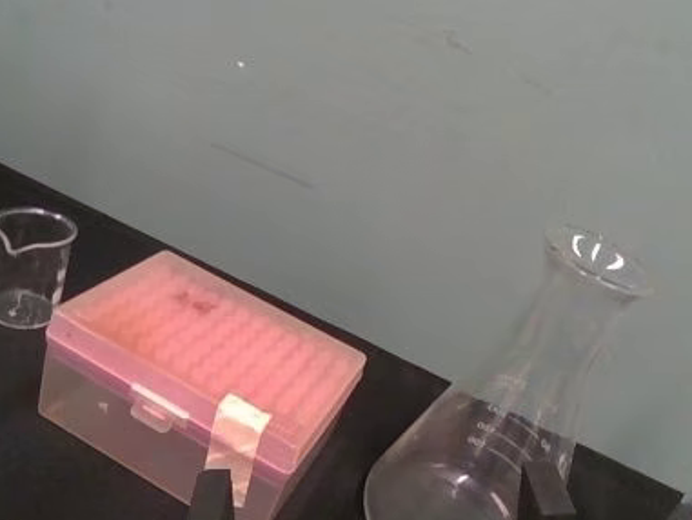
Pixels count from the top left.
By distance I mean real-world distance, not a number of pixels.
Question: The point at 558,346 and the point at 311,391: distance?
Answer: Looks like 4.0 in.

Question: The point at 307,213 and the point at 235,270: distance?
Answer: Looks like 4.4 in.

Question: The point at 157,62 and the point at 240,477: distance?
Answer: Looks like 21.3 in.

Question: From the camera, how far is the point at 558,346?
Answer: The camera is 10.5 in from the point at 558,346.

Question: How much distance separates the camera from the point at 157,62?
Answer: 28.0 in, roughly.

